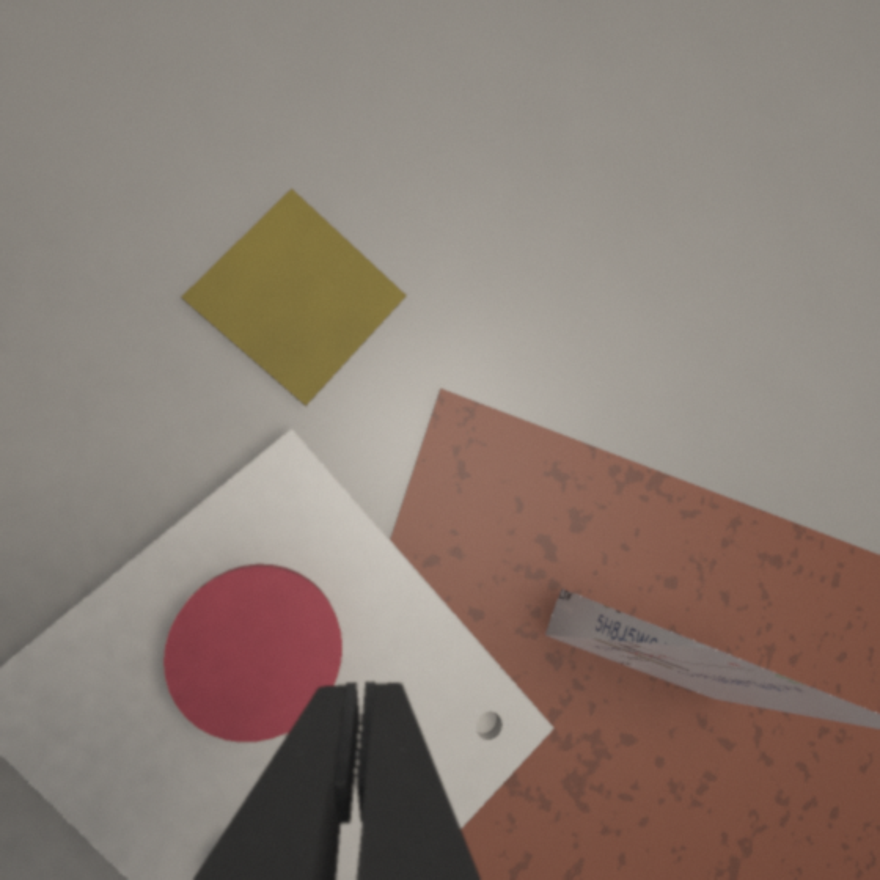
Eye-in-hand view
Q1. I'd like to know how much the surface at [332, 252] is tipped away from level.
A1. 0 deg

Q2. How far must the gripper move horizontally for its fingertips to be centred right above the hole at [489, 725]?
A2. 7.8 centimeters

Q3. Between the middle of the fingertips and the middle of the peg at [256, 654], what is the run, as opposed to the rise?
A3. 2.8 centimeters

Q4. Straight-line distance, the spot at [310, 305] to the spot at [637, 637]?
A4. 15.0 centimeters

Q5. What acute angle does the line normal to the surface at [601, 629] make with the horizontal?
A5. 0 deg

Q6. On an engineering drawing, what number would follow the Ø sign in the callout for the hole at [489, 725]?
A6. 1.0 centimeters

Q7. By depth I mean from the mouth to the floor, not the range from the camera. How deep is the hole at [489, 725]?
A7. 0.6 centimeters

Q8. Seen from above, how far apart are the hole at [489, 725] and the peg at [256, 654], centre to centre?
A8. 8.3 centimeters

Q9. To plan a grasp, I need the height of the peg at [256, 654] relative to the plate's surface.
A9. 0.8 centimeters

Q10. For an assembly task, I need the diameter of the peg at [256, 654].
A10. 5.2 centimeters

